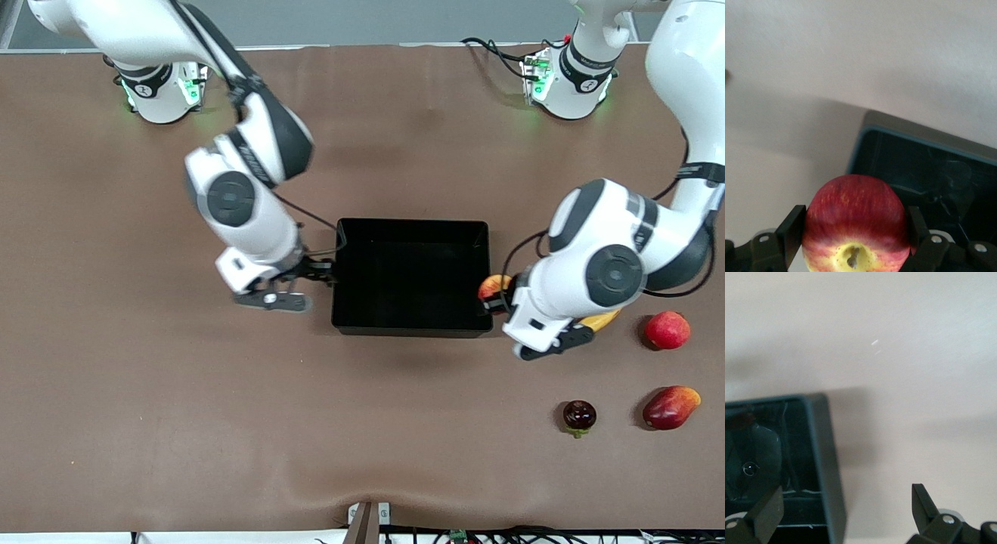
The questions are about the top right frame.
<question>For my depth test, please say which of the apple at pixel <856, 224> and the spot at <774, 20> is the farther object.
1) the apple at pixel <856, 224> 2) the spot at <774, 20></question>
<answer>2</answer>
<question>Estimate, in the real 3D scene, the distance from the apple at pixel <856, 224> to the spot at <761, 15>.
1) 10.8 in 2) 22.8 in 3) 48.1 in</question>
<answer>1</answer>
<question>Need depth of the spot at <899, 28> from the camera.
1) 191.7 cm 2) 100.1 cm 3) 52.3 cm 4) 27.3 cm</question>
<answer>4</answer>
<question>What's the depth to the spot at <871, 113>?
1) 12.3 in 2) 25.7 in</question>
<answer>1</answer>
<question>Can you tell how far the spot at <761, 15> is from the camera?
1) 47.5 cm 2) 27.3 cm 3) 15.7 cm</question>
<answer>2</answer>
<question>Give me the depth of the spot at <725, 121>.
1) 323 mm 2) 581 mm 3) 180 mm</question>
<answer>1</answer>
